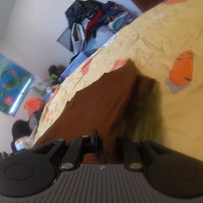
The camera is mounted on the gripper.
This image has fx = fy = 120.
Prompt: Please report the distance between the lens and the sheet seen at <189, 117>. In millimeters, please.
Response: 116 mm

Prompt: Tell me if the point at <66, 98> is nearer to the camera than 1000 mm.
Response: yes

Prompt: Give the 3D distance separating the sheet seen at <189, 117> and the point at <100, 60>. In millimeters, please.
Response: 431 mm

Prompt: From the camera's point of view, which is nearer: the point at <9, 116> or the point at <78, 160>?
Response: the point at <78, 160>

